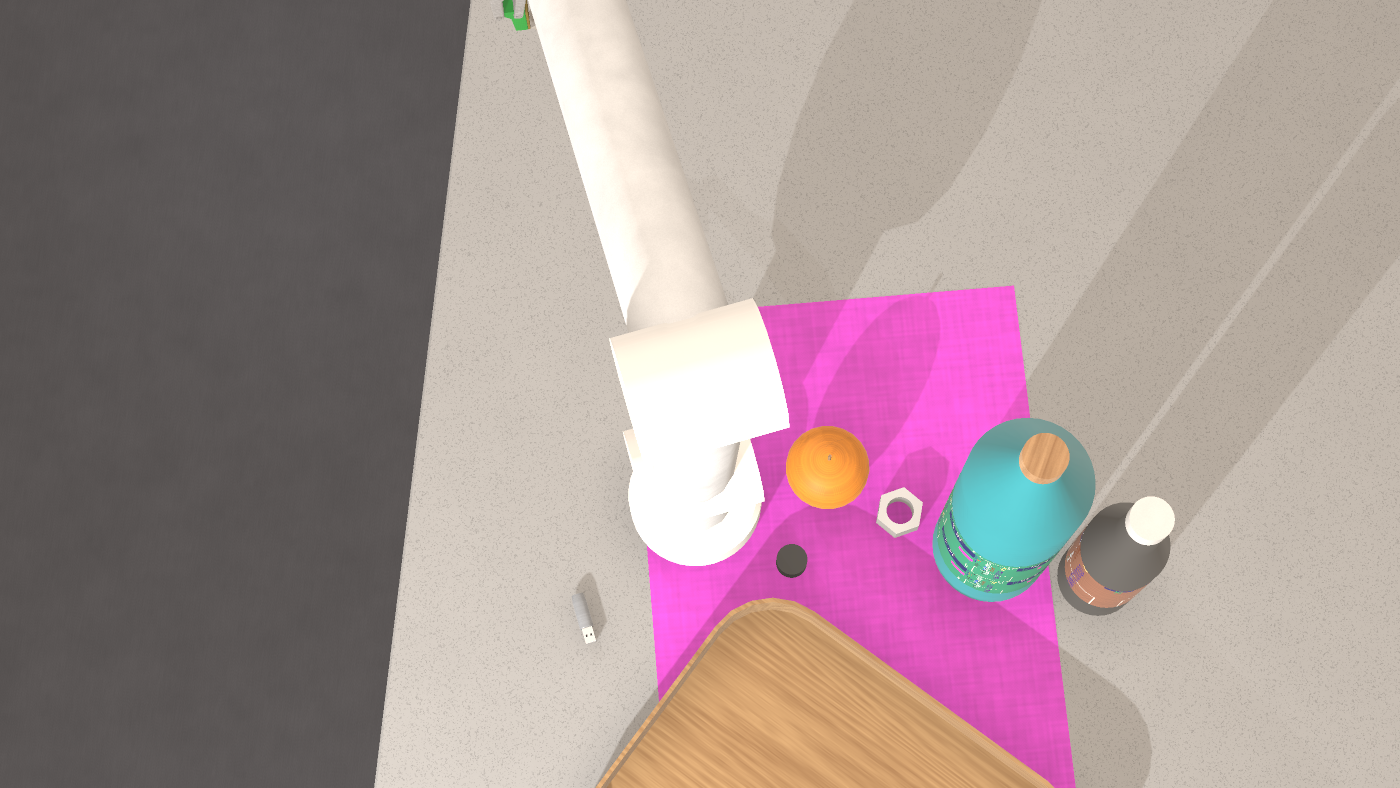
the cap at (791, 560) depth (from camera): 170 cm
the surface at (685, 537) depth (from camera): 169 cm
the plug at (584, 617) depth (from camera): 170 cm
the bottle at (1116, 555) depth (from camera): 155 cm
